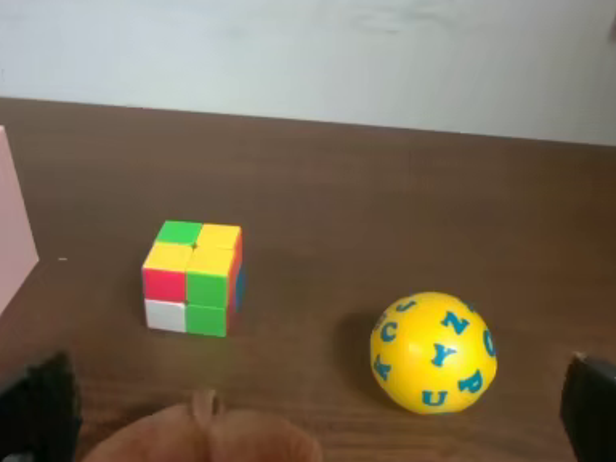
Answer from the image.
(1) When painting this scene from back to front, would the plush near (212, 445) be painted before the cube near (194, 276)?
Solution: no
(2) Is it true that the plush near (212, 445) is anywhere but the left half of the image?
Solution: no
(3) Sorting the cube near (194, 276) and the plush near (212, 445) by pixel row counted from the top, smallest first, which ends up first in the list: the plush near (212, 445) or the cube near (194, 276)?
Solution: the cube
(4) Hit the plush near (212, 445) sideways toward the farthest side edge of the frame. Which way is that, left or right?
Solution: right
(5) If a photographer sorted just the plush near (212, 445) and the cube near (194, 276) into near and far layers, would the cube near (194, 276) go in the background or the foreground?
Solution: the background
